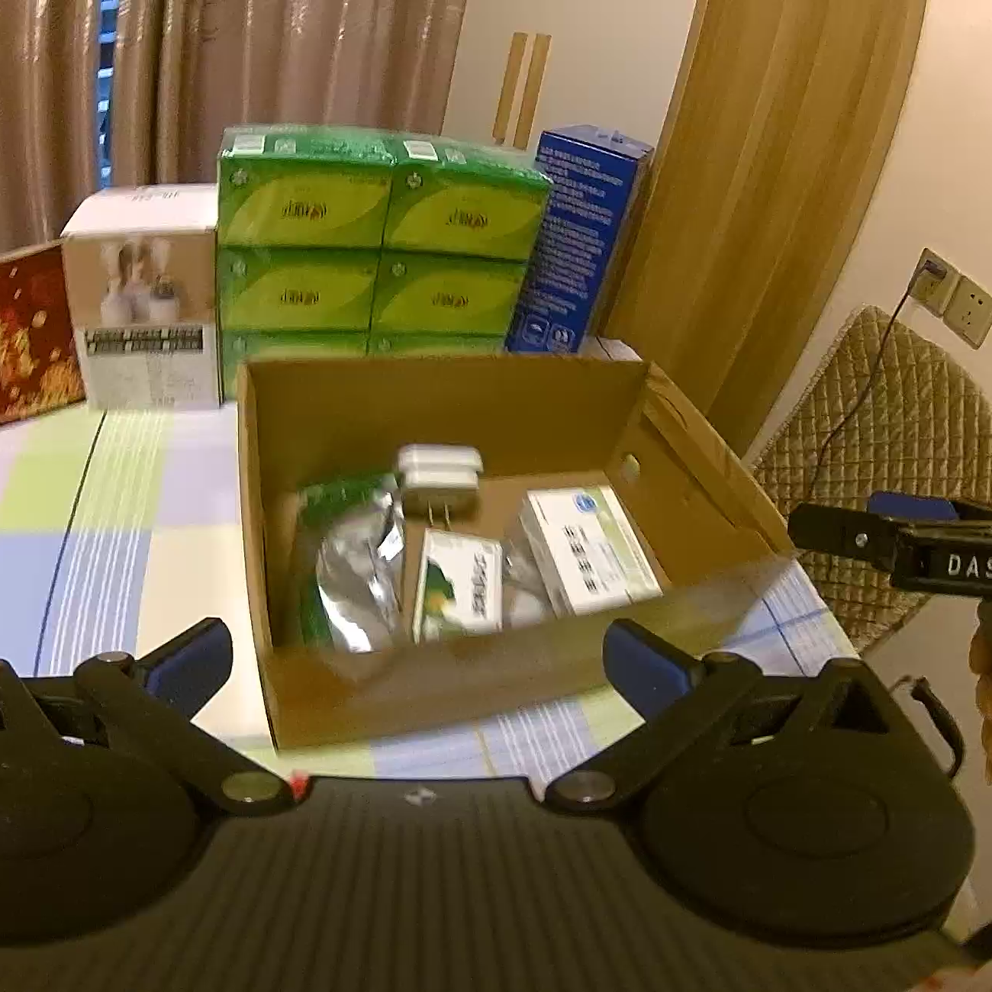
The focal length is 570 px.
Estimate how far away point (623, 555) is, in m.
0.38
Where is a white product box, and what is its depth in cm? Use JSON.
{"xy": [145, 304], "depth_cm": 42.4}
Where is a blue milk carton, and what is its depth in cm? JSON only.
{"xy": [583, 236], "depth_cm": 47.1}
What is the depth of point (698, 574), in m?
0.41
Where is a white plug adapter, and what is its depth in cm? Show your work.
Location: (438, 474)
Edges: (398, 486), (479, 486)
Size in the image = 479 - 398 = 81 px
Actual size: about 6.0 cm
Depth = focal length * actual size / size in the image = 570 * 6.0 / 81 = 42.2 cm
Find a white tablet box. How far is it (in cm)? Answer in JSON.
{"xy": [591, 550], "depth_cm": 38.1}
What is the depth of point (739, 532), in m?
0.37
